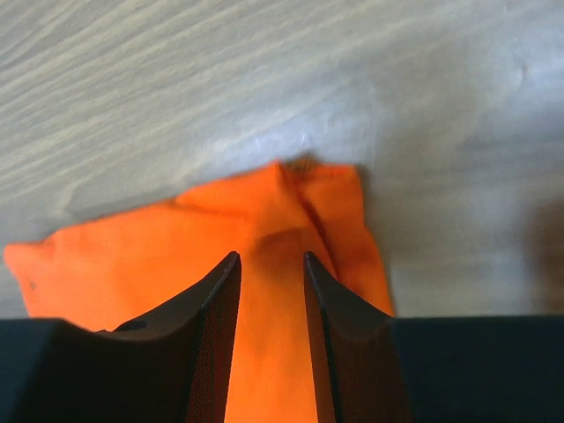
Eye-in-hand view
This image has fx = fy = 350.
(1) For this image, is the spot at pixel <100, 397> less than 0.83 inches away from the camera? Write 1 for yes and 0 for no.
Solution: 0
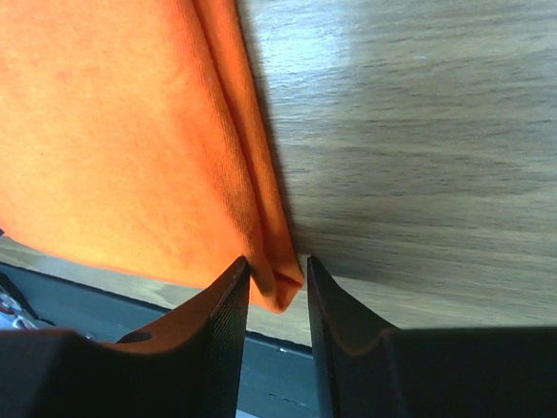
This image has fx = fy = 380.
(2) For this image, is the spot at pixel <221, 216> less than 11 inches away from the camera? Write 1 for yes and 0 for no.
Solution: 1
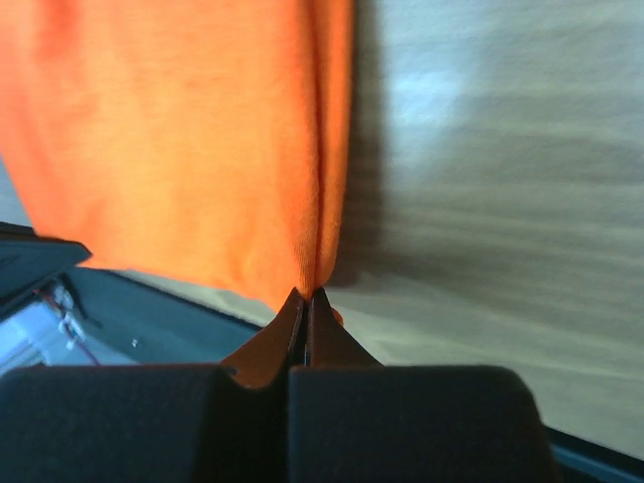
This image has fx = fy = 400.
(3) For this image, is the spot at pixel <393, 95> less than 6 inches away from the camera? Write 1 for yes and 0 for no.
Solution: 1
